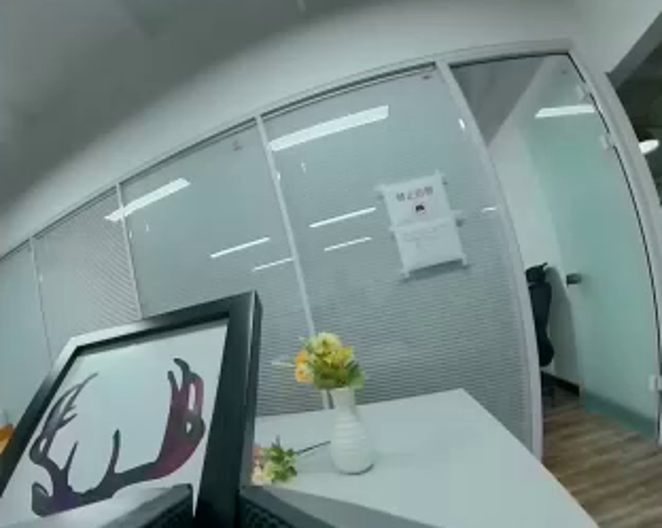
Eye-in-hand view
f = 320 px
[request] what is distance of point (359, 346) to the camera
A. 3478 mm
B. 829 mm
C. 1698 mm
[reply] C
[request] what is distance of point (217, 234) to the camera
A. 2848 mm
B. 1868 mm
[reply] B
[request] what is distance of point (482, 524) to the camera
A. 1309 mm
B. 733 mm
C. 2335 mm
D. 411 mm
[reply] D
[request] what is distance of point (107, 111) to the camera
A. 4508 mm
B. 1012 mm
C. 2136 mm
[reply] C
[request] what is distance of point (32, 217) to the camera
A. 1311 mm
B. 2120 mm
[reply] B
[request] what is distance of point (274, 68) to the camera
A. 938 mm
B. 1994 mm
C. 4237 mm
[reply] B
